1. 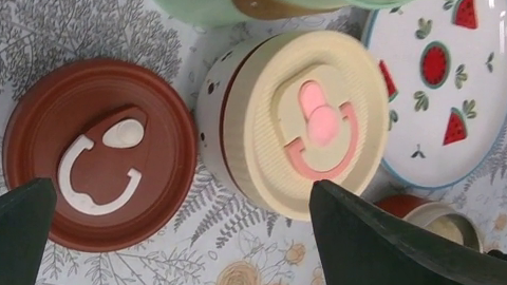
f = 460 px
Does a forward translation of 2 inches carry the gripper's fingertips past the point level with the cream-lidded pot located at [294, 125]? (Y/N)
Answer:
N
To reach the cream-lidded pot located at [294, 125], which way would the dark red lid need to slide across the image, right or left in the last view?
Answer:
Right
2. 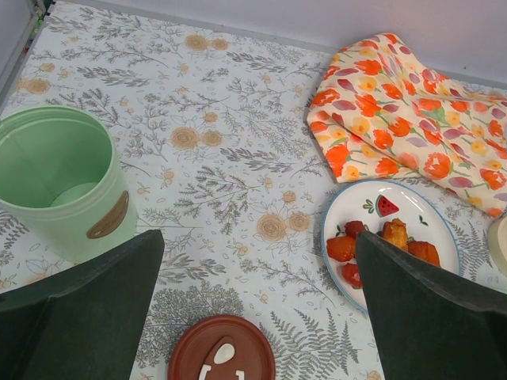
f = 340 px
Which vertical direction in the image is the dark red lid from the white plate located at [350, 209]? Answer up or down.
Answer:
Down
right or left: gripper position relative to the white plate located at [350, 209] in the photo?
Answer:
Left
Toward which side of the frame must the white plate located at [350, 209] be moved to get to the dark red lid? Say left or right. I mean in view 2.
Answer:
Left
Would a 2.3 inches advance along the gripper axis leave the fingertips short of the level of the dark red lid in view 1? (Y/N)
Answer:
Y
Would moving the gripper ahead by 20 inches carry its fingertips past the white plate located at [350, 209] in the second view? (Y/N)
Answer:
Y
